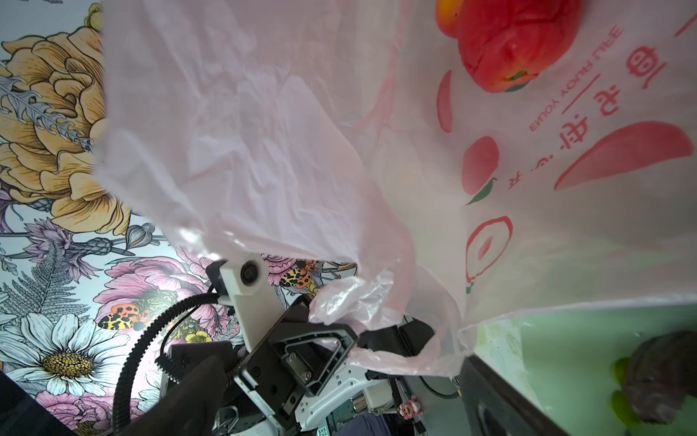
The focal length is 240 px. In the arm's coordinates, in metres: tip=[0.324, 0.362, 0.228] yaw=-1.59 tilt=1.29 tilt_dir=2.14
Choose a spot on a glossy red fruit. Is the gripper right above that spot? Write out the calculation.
Glossy red fruit: pixel (516, 45)
Going straight down, the gripper lands: right of the picture
Offset right in the picture ≈ -0.120 m
Offset up in the picture ≈ 0.033 m
Picture right, in the arm's axes = (cos(yaw), sin(yaw)) = (cos(-1.59), sin(-1.59)) = (-0.019, -1.000)
Picture up, in the arm's axes = (-sin(yaw), cos(yaw)) = (1.000, -0.019)
Move = offset right × picture right + offset up × picture up = -0.120 × (-0.019, -1.000) + 0.033 × (1.000, -0.019) = (0.035, 0.119) m
Target = tip + move = (0.324, 0.362) + (0.035, 0.119) = (0.359, 0.481) m
Distance to move = √(0.035² + 0.119²) = 0.124 m
Lined up (within 0.02 m)? 0.124 ≥ 0.02, so no
